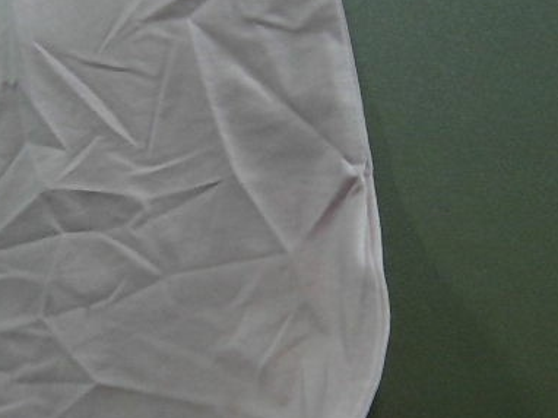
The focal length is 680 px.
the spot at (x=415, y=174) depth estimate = 215 mm
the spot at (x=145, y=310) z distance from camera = 216 mm
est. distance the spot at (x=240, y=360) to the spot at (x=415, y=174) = 80 mm
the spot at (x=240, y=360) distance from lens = 212 mm
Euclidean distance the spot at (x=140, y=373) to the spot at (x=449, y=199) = 111 mm
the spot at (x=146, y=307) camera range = 216 mm
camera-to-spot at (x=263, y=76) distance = 222 mm
